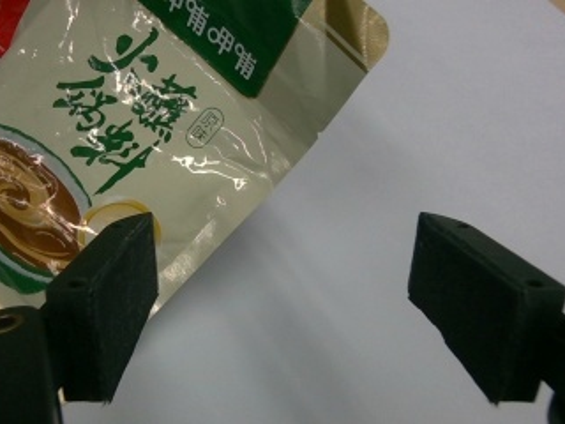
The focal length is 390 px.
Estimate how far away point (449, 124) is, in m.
0.23
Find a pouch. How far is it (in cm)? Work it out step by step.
Position in the image: (143, 133)
Endpoints: (25, 26), (240, 222)
Apparent size = √((240 − 25)² + (222 − 26)²) = 291 px
Physical size ≈ 11.6 cm
Depth = focal length × physical size / apparent size = 390 × 11.6 / 291 = 15.5 cm
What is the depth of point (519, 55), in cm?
26.3
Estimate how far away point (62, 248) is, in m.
0.14
